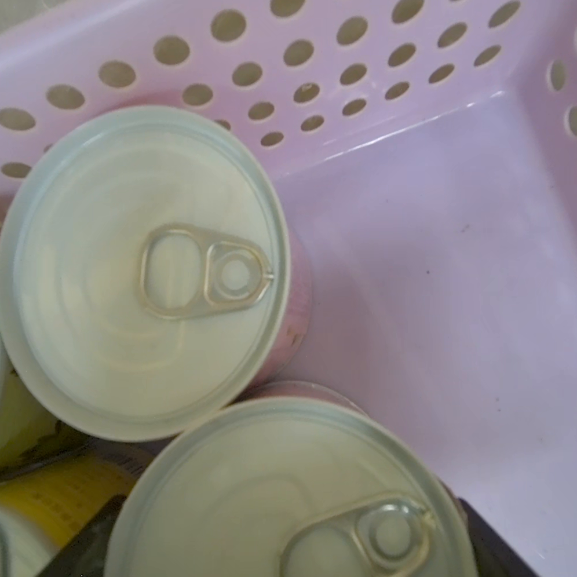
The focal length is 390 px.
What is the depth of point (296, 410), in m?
0.075
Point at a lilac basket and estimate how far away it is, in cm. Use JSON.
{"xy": [541, 142], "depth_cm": 13.6}
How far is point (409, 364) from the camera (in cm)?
13.8
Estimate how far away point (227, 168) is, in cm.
9.4
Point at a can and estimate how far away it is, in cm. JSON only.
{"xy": [155, 274], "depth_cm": 9.5}
